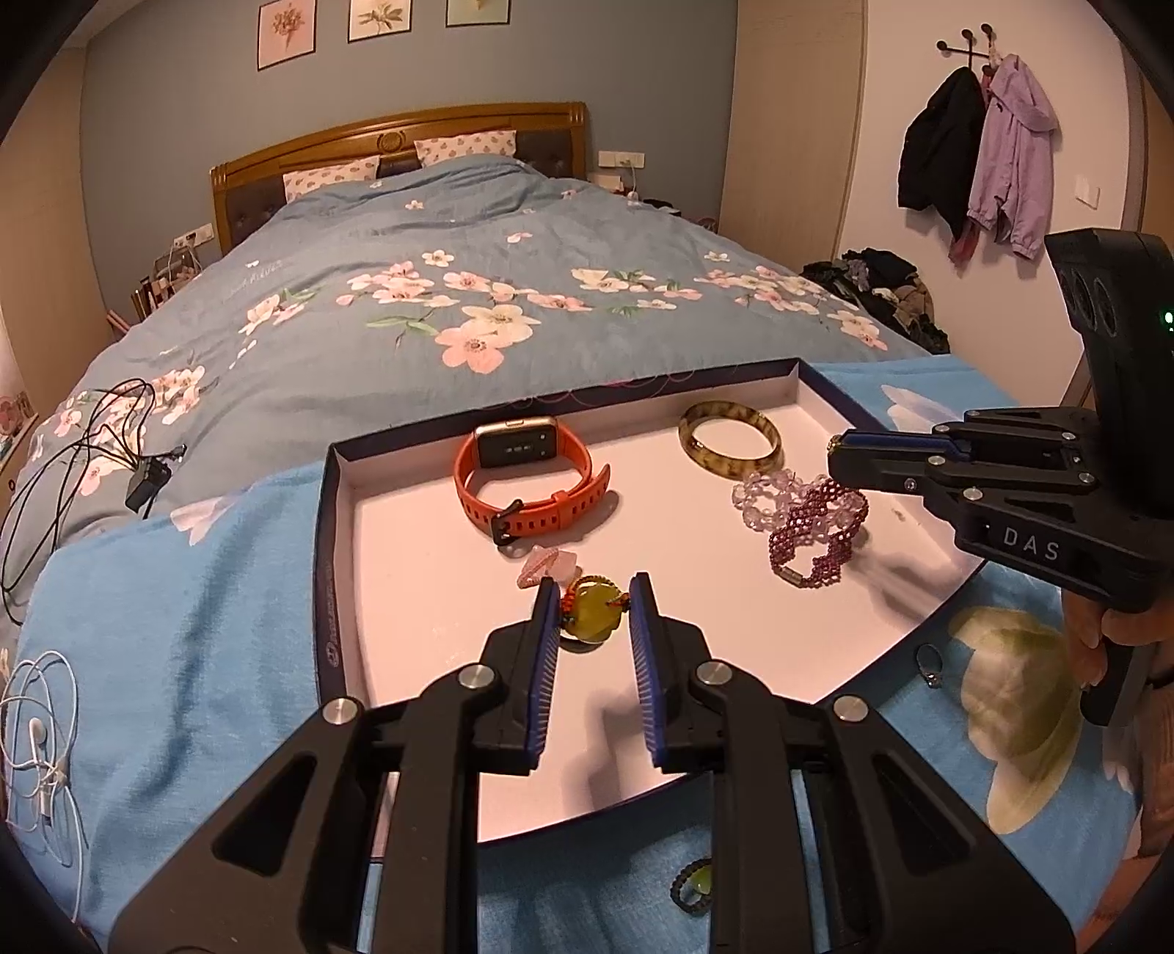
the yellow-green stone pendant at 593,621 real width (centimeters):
1.3
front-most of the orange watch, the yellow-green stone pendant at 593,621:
yellow-green stone pendant
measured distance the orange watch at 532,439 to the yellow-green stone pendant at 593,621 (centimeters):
12.5
